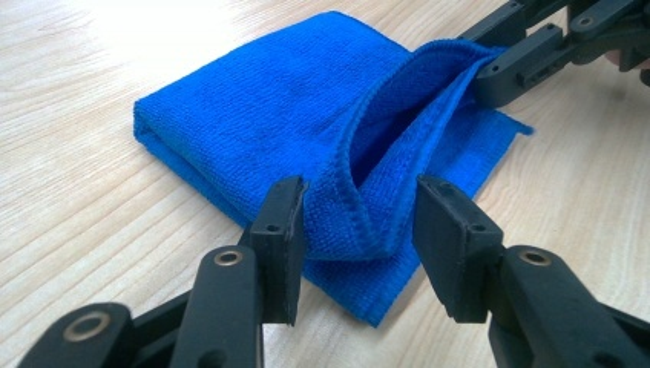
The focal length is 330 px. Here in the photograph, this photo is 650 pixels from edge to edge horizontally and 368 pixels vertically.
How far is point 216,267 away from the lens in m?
0.065

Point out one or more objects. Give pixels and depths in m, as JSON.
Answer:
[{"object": "arch", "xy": [399, 98], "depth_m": 0.152}]

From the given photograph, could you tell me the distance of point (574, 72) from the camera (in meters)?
0.241

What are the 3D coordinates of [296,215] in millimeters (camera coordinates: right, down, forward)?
(-7, 8, 82)

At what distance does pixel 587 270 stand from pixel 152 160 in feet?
0.695

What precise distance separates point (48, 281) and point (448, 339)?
157 mm

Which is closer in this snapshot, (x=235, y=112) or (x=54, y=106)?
(x=235, y=112)

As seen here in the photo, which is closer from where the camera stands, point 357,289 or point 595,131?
point 357,289

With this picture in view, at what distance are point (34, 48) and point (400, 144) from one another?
23.8 cm

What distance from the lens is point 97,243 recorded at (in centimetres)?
13.9

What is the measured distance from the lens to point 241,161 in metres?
0.139

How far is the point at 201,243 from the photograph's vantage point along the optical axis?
14.3 cm

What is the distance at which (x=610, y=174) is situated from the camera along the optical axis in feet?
0.606

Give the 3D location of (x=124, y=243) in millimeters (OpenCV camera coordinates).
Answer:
(-85, 25, 140)

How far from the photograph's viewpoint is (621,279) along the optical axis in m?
0.148

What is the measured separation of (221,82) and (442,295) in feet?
0.462

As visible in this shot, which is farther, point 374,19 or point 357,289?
point 374,19

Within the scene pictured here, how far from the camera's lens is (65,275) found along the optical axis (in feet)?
0.427
